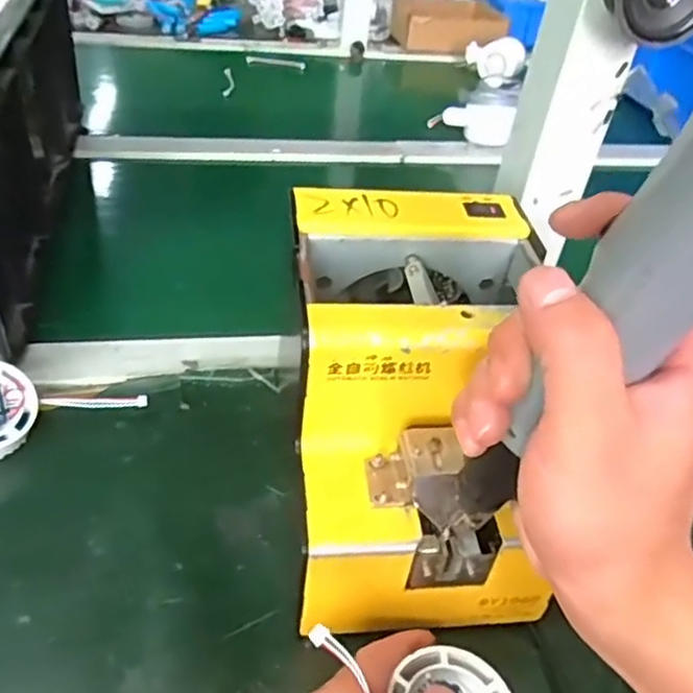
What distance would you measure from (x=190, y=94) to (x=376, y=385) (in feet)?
2.703

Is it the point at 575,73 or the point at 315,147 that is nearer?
the point at 575,73

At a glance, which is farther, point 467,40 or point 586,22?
point 467,40

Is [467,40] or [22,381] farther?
[467,40]

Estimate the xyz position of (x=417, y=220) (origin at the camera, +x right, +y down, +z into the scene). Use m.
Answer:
(0.037, -0.065, 0.346)

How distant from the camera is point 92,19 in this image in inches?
37.73

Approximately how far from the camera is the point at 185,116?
99.4 centimetres

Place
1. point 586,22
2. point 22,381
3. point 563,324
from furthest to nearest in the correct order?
point 22,381, point 586,22, point 563,324

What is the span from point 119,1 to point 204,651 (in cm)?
98.0

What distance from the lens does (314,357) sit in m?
0.276

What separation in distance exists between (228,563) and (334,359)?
0.463 feet

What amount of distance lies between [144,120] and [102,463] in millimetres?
720

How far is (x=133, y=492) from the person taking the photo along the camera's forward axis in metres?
0.379

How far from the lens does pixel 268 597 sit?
1.118ft

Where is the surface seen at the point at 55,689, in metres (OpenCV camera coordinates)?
(-0.127, 0.150, 0.295)

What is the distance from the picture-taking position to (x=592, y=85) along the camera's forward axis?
1.204ft

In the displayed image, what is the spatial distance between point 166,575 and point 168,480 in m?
0.061

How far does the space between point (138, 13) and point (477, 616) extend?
0.999m

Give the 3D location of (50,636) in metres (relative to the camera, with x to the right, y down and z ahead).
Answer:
(-0.138, 0.135, 0.314)

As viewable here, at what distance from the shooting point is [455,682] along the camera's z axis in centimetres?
28.6

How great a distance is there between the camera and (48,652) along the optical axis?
1.009ft

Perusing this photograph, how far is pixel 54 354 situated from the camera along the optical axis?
44.7 centimetres

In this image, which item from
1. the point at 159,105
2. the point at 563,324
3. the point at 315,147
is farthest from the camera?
the point at 159,105
